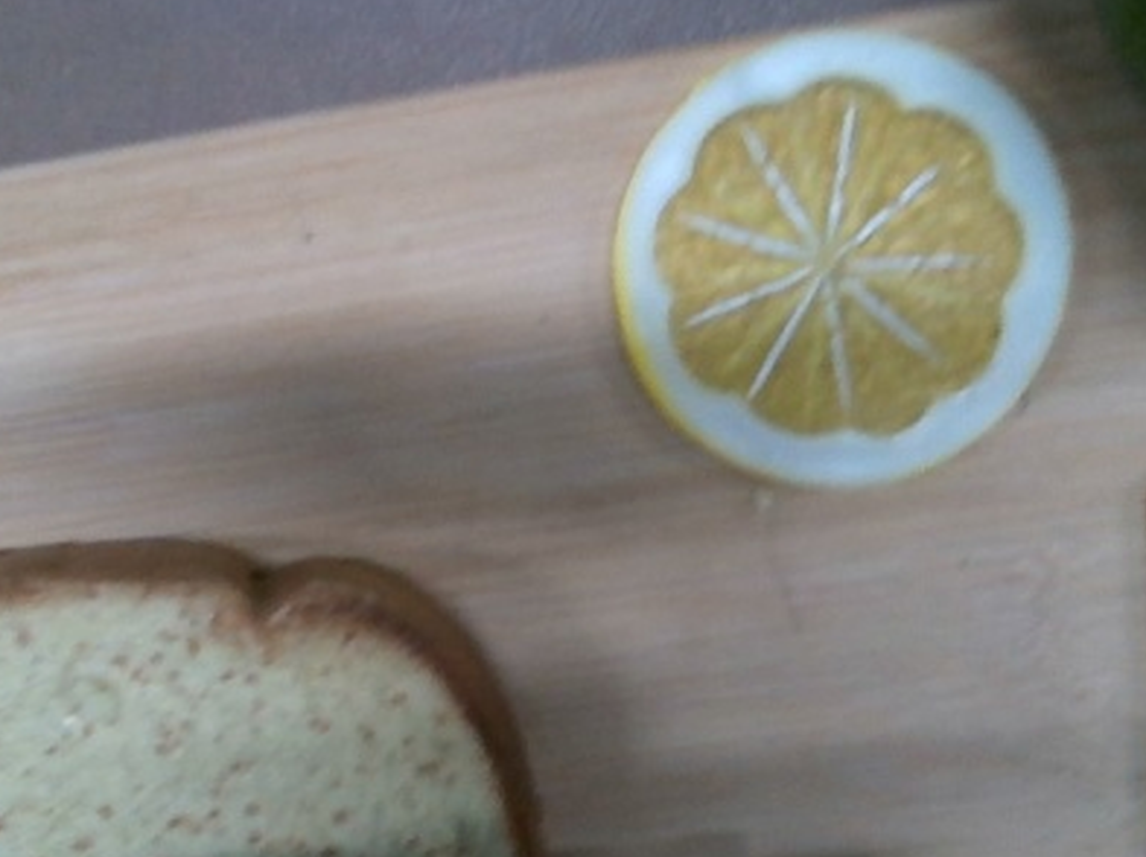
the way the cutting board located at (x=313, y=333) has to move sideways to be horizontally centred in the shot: right.
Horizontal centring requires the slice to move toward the left.
